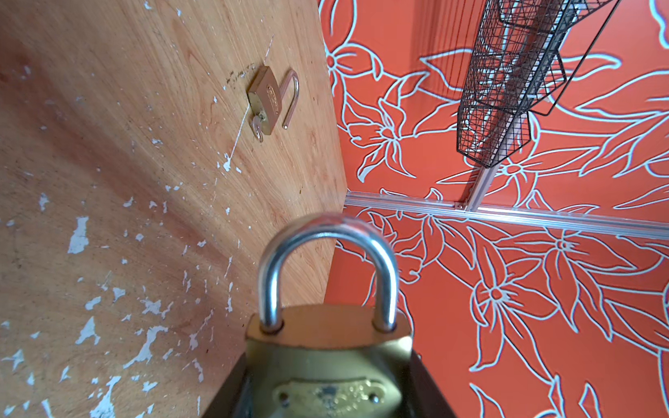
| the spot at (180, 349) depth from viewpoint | 23.4 centimetres |
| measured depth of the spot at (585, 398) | 62.8 centimetres |
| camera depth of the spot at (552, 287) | 75.3 centimetres |
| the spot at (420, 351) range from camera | 72.0 centimetres |
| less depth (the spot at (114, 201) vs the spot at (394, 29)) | the spot at (114, 201) |
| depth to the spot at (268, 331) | 7.6 centimetres |
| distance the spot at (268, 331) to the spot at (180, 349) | 21.2 centimetres |
